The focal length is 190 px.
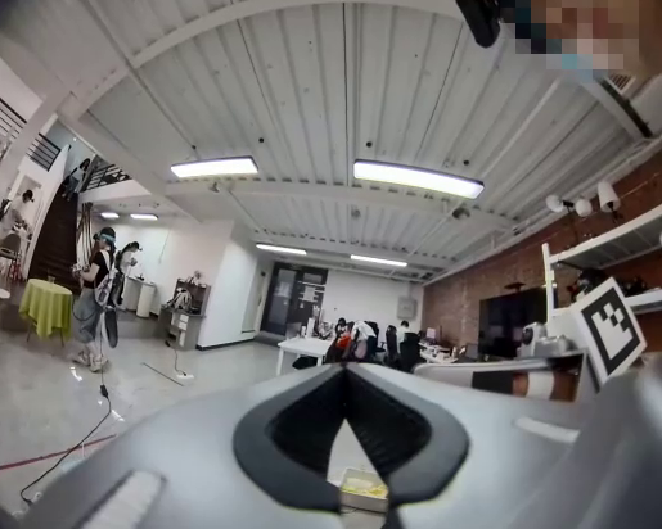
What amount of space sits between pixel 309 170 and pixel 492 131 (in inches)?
80.11

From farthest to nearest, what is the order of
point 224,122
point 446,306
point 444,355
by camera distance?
1. point 446,306
2. point 444,355
3. point 224,122

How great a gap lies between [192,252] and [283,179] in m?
2.898

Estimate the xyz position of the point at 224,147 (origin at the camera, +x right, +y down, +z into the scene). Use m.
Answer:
(-1.327, -1.467, 2.052)

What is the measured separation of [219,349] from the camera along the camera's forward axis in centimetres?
364.8

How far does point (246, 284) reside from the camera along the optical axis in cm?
476.2

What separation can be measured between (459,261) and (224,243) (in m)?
5.231

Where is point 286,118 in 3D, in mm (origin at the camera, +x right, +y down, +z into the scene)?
(-447, -1430, 1635)

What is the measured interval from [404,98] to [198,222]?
4652 mm

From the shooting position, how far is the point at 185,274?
3.701 metres

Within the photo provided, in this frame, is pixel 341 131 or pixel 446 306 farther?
pixel 446 306

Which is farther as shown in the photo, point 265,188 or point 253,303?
point 253,303

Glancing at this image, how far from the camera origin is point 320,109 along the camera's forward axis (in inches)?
59.09

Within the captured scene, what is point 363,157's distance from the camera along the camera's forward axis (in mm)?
1972

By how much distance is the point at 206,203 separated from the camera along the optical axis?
3.500m

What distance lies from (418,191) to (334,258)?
2.761 m

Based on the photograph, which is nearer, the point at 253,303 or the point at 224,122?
the point at 224,122

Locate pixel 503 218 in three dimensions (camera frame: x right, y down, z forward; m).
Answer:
(2.507, -0.699, 2.226)

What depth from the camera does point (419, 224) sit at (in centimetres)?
304.5

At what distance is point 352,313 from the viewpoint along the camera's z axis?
477.7 centimetres

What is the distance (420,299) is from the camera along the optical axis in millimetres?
4768

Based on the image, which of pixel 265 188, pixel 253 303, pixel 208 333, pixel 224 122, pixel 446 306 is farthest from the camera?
pixel 253 303

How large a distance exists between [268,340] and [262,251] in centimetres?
251.3
